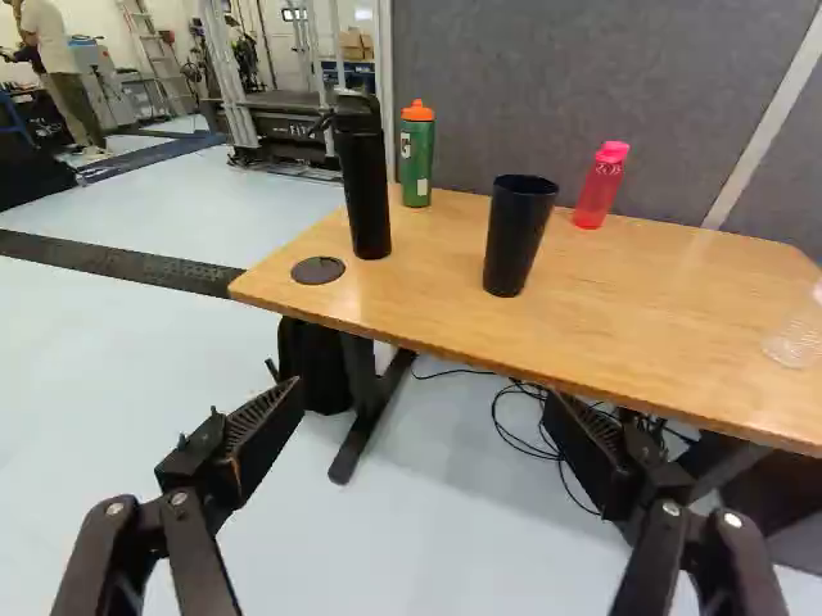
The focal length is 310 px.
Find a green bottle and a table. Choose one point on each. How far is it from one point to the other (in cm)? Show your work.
Green bottle: at (418, 166), depth ≈ 69.2 cm
Table: at (669, 276), depth ≈ 54.9 cm
Difference in the image plane ≈ 52.9 cm
Depth difference = 69.2 - 54.9 = 14.3 cm
Distance = √(difference in the image plane² + depth difference²) = √(52.9² + 14.3²) = 54.8 cm
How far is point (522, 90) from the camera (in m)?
0.698
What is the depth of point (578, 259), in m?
0.589
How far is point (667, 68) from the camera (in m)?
0.600
